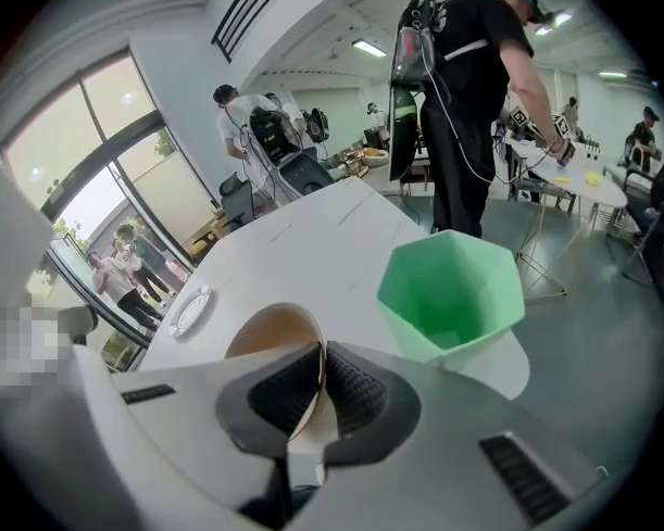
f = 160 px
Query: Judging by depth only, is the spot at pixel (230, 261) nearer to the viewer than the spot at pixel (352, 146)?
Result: Yes.
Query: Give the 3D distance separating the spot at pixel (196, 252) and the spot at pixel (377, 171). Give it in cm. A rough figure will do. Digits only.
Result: 429
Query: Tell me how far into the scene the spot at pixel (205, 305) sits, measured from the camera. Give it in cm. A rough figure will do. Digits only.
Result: 31
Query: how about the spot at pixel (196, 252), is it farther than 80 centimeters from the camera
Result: Yes.
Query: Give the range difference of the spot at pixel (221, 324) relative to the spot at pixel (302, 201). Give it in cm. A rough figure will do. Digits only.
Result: -33
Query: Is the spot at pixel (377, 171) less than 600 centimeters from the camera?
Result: Yes.
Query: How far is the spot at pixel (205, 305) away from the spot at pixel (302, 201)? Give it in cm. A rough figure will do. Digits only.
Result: 47
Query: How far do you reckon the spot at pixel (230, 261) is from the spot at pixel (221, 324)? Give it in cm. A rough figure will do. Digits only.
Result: 24
